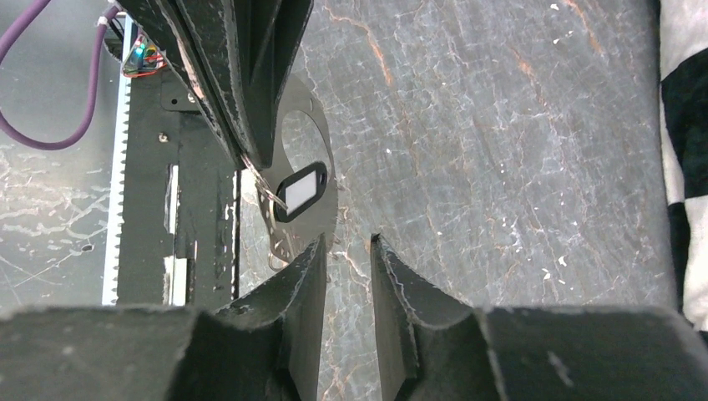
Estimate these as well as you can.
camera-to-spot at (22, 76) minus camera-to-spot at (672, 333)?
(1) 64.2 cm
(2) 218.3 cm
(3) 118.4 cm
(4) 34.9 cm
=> 4
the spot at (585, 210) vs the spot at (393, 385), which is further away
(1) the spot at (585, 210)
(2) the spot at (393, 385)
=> 1
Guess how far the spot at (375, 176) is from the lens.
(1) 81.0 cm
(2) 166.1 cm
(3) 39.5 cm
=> 3
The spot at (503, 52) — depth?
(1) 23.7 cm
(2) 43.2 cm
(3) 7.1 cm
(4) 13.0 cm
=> 2
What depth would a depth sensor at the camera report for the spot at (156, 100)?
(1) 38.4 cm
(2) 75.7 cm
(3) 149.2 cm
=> 1
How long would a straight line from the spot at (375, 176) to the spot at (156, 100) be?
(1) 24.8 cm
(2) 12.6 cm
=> 1
